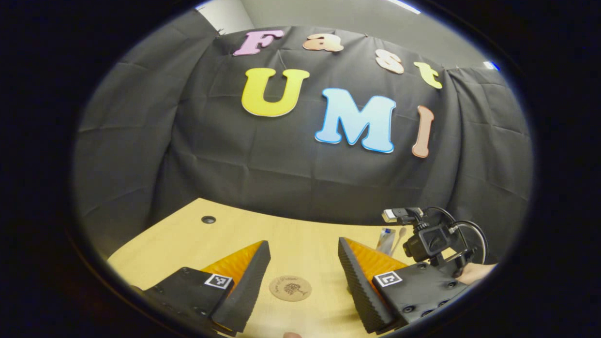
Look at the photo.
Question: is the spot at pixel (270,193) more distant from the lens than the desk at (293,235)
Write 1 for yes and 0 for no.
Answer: 1

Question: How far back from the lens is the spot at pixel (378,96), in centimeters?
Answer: 70.4 cm

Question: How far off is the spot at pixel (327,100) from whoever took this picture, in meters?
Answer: 0.742 m

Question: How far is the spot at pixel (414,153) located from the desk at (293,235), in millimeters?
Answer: 815 mm

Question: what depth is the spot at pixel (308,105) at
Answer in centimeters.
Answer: 74.6 cm

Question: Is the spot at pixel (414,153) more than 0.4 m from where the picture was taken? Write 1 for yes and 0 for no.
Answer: 1

